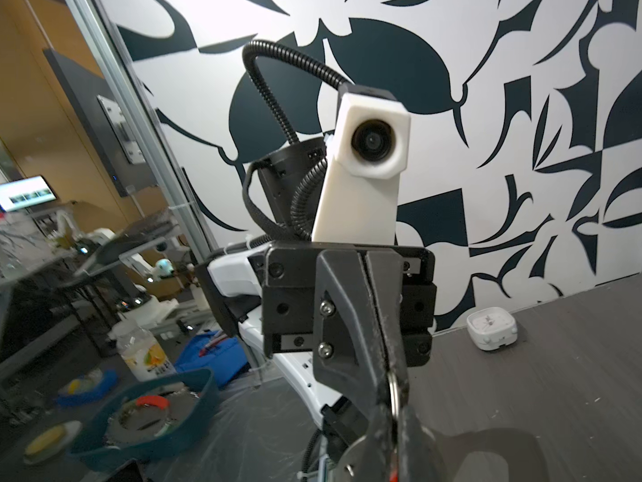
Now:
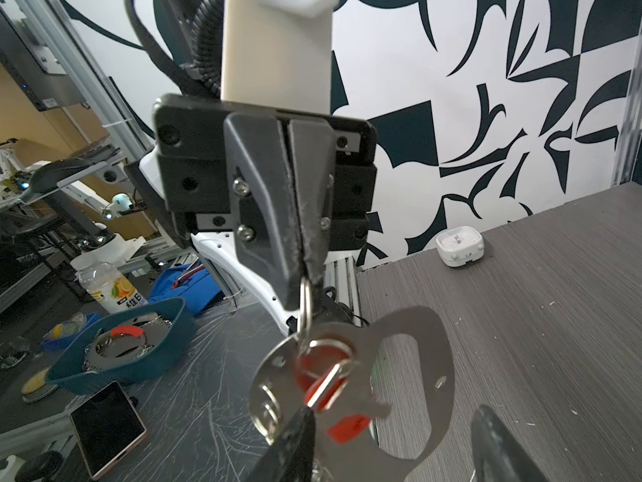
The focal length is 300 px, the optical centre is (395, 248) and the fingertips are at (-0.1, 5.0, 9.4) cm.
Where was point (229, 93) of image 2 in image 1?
[318, 236]
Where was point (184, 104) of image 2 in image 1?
[290, 246]
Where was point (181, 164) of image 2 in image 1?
[279, 292]
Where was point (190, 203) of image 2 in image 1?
[280, 325]
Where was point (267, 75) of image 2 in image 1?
[348, 220]
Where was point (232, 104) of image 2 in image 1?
[321, 243]
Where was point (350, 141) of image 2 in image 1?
[412, 265]
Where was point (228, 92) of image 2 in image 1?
[318, 235]
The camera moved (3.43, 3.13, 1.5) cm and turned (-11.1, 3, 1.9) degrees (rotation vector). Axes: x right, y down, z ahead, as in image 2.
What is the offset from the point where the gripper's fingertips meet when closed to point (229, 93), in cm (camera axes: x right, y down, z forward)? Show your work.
In image 1: (318, 236)
Lens distortion: small, but non-square pixels can throw off triangulation
Depth by eye: about 13.4 cm
Right of the camera: about -7.4 cm
Down from the camera: about -6.5 cm
From the fingertips = (right, down, depth) - fingertips = (-7.4, -6.5, 13.4) - (-0.1, 5.0, 9.4) = (-7.3, -11.5, 4.0) cm
Would closing now pinch that exact spot? no
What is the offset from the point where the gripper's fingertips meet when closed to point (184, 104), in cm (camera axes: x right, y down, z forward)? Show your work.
In image 1: (290, 246)
Lens distortion: small
Corrected for the turn = (290, 246) rotated by (11.1, -3, -1.9) degrees = (269, 190)
Shift in y = 190 - 104 = 86 px
Pixels from centre = 190 - 248 = -58 px
Depth = (focal length * move down - pixels from centre * move ahead) / shift = (300 * 3.13 - (-58) * 1.5) / 86 = (939 - (-87)) / 86 = 1026 / 86 = 11.9 cm
Right of the camera: about -8.3 cm
Down from the camera: about -5.4 cm
From the fingertips = (right, down, depth) - fingertips = (-8.3, -5.4, 11.9) - (-0.1, 5.0, 9.4) = (-8.2, -10.4, 2.5) cm
Would closing now pinch that exact spot? no
